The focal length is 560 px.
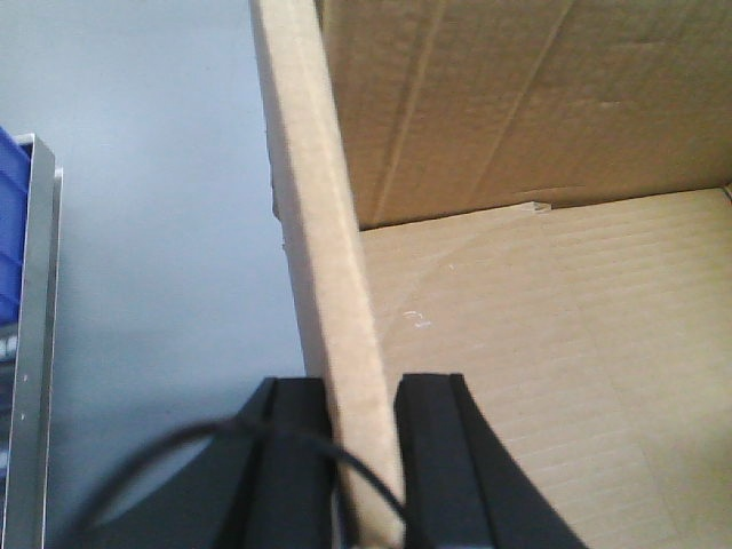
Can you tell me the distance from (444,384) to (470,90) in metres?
0.171

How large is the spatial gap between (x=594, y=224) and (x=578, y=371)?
9.0cm

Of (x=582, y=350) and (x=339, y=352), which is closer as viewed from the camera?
(x=339, y=352)

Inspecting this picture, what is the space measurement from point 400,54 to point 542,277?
0.171 metres

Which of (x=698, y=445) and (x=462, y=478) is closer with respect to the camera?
(x=462, y=478)

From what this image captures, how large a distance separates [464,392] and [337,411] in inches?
1.03

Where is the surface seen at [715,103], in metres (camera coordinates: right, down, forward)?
(0.182, -0.073, 0.286)

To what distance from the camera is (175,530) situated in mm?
67

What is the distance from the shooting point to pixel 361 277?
0.098 m

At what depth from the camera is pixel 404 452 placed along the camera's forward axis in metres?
0.087

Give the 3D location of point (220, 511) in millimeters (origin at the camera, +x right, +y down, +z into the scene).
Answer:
(-16, 32, 70)

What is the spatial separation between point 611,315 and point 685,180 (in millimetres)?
100

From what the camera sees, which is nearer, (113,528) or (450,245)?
(113,528)

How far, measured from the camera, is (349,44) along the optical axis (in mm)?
198

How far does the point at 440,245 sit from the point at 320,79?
224 millimetres

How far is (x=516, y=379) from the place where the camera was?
0.990ft

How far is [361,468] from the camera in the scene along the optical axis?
0.267 feet

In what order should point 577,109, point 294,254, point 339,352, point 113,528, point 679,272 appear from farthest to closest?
point 679,272, point 577,109, point 294,254, point 339,352, point 113,528

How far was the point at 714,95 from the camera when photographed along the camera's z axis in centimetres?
27.9

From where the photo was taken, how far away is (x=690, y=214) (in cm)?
35.9

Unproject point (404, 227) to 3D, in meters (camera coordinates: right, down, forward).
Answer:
(0.030, -0.013, 0.326)

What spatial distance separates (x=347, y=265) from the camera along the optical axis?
97mm

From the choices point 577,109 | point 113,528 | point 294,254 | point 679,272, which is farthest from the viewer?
point 679,272
